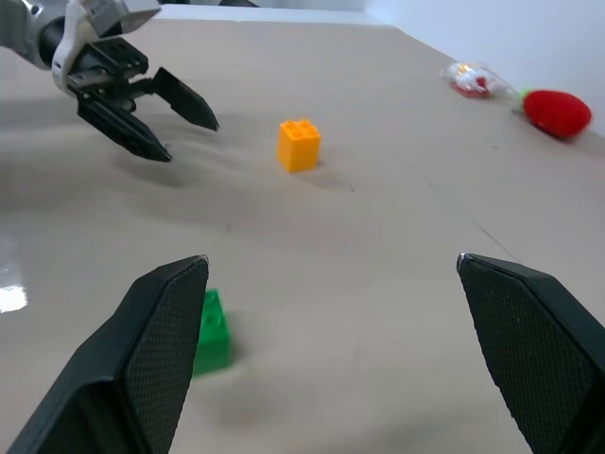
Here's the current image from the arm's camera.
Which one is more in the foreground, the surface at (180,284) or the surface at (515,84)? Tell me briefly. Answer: the surface at (180,284)
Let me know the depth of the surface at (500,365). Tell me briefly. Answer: Its depth is about 8.1 centimetres.
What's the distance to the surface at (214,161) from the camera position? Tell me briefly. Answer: I'd say 36.1 centimetres.
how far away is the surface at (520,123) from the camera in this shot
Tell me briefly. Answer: It's roughly 55.8 centimetres from the lens.
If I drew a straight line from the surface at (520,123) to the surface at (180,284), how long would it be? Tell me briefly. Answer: Just about 61.9 centimetres.
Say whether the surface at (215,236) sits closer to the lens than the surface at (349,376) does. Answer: No.
